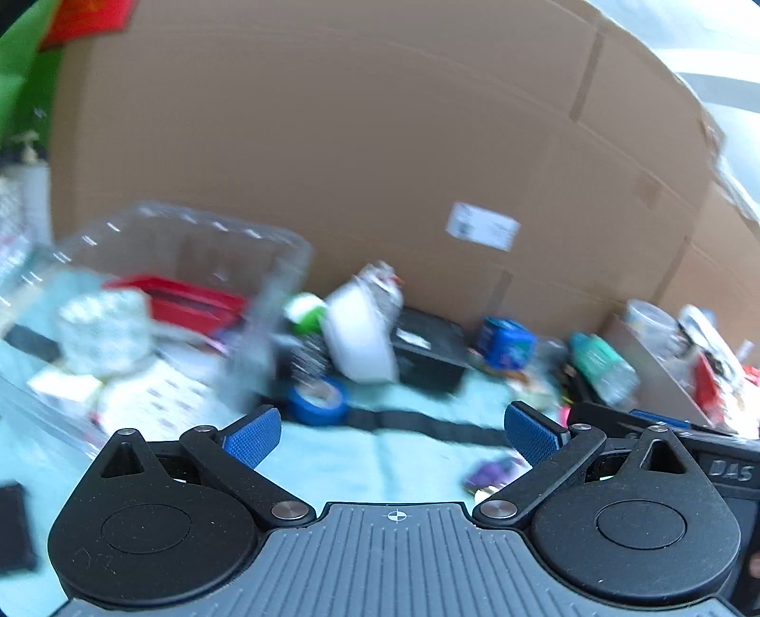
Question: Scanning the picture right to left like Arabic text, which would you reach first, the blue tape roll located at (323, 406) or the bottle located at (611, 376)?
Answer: the bottle

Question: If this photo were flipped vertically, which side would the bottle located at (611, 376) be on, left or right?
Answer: right

